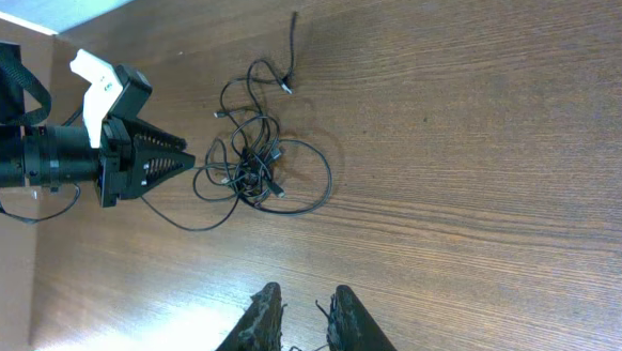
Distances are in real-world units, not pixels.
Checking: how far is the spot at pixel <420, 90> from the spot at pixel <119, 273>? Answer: 64.5 centimetres
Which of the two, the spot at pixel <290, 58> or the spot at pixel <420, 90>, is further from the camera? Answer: the spot at pixel <290, 58>
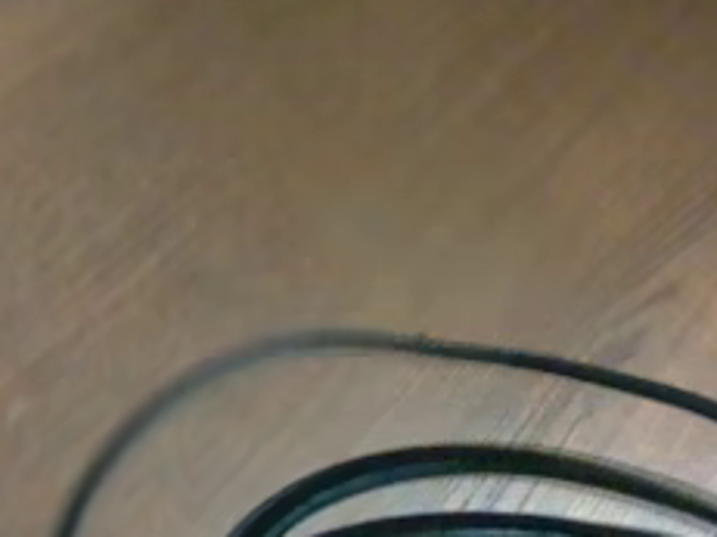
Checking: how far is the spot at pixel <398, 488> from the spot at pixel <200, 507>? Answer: 8.5 centimetres
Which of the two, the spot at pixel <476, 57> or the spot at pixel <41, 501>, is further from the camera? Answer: the spot at pixel <476, 57>
